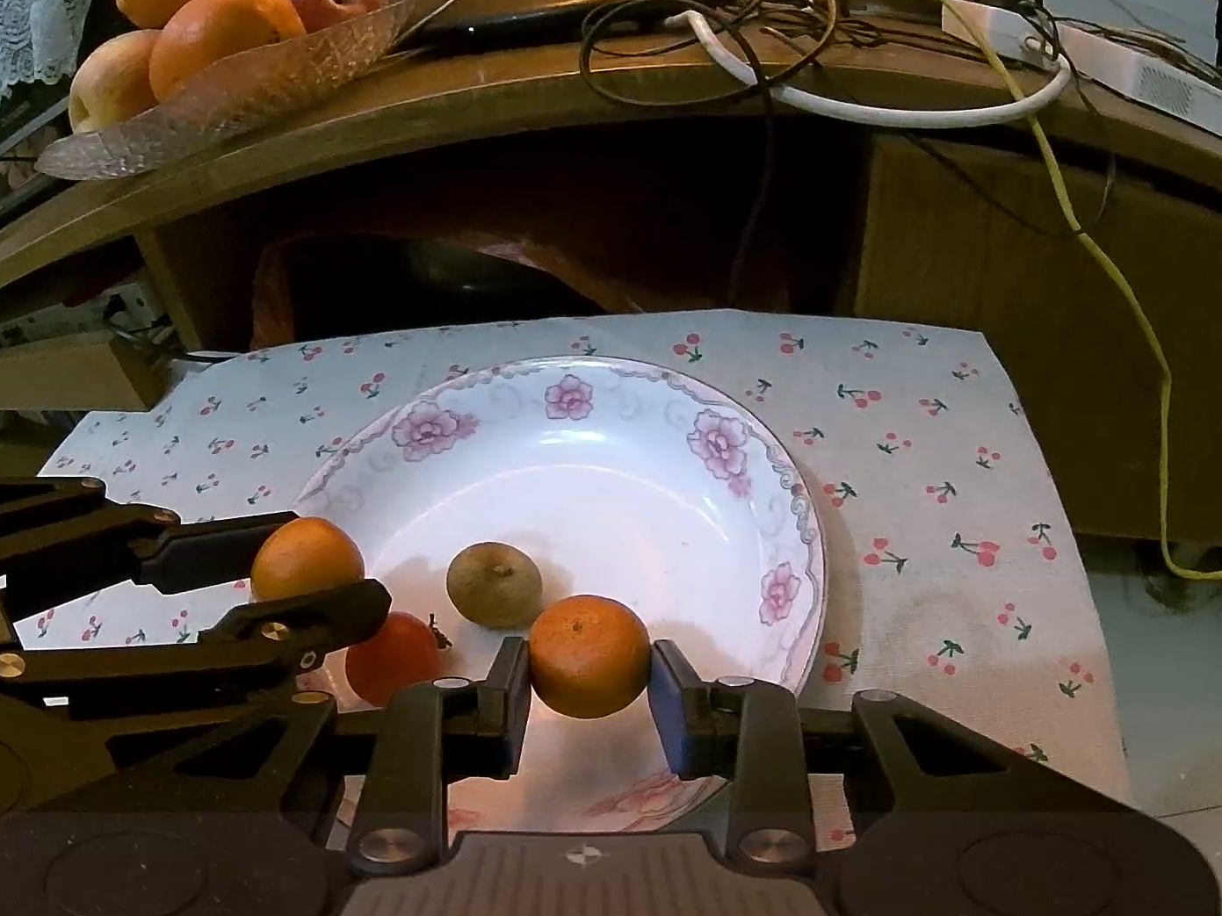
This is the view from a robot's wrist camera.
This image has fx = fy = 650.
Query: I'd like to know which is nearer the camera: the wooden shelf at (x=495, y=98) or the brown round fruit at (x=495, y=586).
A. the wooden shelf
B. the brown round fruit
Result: B
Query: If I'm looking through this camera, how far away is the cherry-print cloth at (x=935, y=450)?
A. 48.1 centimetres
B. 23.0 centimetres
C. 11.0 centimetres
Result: B
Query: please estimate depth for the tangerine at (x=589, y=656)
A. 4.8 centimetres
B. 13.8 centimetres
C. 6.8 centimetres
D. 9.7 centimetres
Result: B
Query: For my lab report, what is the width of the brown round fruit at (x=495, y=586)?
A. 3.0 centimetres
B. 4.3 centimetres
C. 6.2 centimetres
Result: A
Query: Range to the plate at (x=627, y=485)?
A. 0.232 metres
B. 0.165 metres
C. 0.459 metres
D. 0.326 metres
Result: A
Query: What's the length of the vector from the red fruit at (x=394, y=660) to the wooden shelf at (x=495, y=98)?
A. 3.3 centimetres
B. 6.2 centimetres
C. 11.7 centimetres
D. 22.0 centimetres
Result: D
